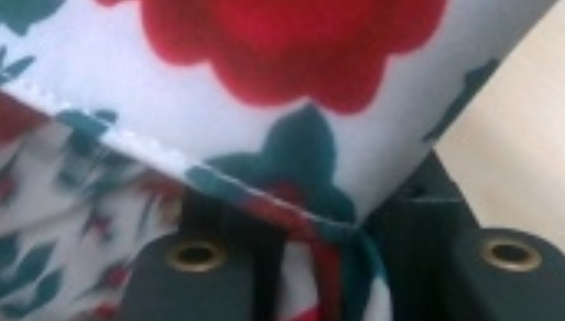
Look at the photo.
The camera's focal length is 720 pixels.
### Looking at this photo, what's the depth of the point at column 351, row 292?
Options: 174 mm | 84 mm | 41 mm
84 mm

### For this image, determine the depth of the point at column 341, row 309.
Options: 12 mm | 44 mm | 23 mm | 84 mm
84 mm

### What's the range from the camera to the point at column 71, row 47?
Options: 87 mm | 463 mm | 151 mm | 265 mm
87 mm

### What's the range from the camera to the point at column 338, row 44?
Options: 79 mm | 37 mm
79 mm

